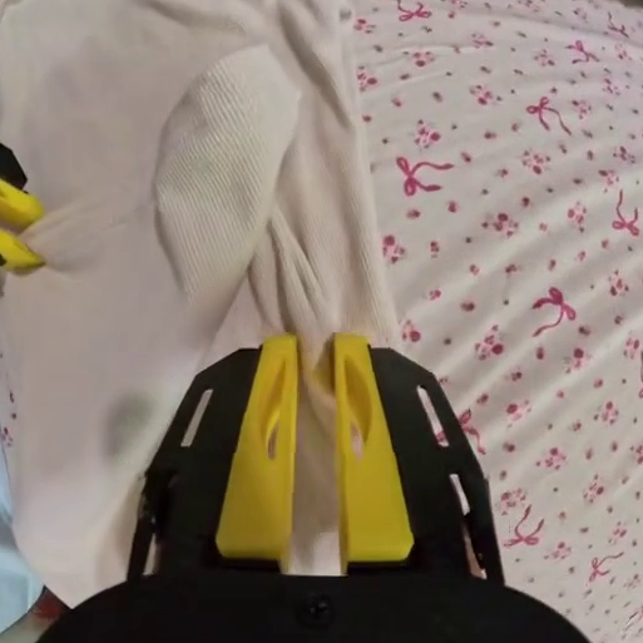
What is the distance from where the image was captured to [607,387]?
163 millimetres

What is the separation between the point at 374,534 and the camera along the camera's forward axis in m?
0.059

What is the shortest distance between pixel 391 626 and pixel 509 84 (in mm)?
262

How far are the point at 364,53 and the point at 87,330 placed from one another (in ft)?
0.785

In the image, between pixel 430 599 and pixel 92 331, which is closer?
pixel 430 599

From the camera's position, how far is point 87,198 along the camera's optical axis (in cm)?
18.0

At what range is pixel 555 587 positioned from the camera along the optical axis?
0.159 metres

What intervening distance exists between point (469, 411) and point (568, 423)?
0.064 meters

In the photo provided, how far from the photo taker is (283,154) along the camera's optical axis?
167mm

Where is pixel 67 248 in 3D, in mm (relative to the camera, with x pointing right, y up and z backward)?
(-156, 47, -178)

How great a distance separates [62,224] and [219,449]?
0.195 metres

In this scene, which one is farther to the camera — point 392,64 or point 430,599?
point 392,64

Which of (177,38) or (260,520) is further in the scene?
(177,38)

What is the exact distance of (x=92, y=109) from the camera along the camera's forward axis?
18.4 centimetres

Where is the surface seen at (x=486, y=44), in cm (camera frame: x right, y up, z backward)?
(11.1, 18.6, -17.6)

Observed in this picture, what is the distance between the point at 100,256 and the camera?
0.583 ft

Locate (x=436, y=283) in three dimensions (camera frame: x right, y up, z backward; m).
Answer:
(0.059, 0.020, -0.174)

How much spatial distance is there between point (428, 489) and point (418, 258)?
131 millimetres

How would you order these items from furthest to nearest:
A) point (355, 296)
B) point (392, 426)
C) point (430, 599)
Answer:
1. point (355, 296)
2. point (392, 426)
3. point (430, 599)

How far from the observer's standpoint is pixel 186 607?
0.041m

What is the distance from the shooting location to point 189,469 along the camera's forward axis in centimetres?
7.0

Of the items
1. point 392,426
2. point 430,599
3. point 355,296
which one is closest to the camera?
point 430,599

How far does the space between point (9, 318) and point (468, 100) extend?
1.091 feet
